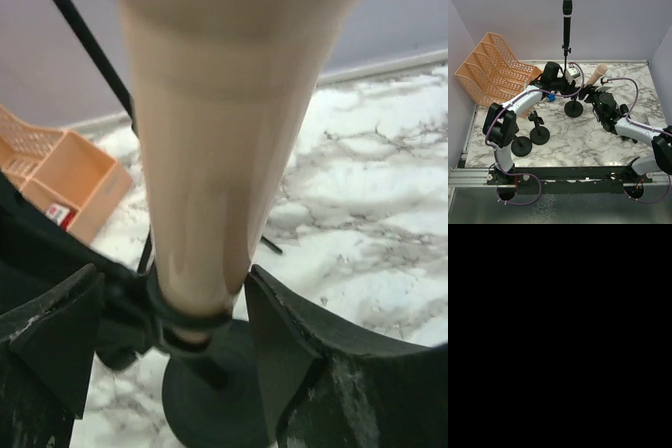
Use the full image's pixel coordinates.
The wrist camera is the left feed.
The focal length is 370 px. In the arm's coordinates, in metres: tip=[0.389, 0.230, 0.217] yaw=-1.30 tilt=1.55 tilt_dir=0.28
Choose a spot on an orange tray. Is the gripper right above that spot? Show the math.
Orange tray: pixel (86, 178)
Where the gripper would land: (278, 395)
Error right in the picture ≈ -0.215 m
Error up in the picture ≈ 0.303 m
Picture right, in the arm's axes = (cos(yaw), sin(yaw)) = (cos(-1.30), sin(-1.30)) = (0.267, -0.964)
Picture up, in the arm's axes = (-sin(yaw), cos(yaw)) = (0.964, 0.267)
Move = error right × picture right + error up × picture up = -0.215 × (0.267, -0.964) + 0.303 × (0.964, 0.267) = (0.235, 0.288) m
Goal = tip + move = (0.389, 0.230) + (0.235, 0.288) = (0.624, 0.518) m
Length of the move = √(0.235² + 0.288²) = 0.372 m
Lined up (within 0.02 m)? 0.372 ≥ 0.02, so no
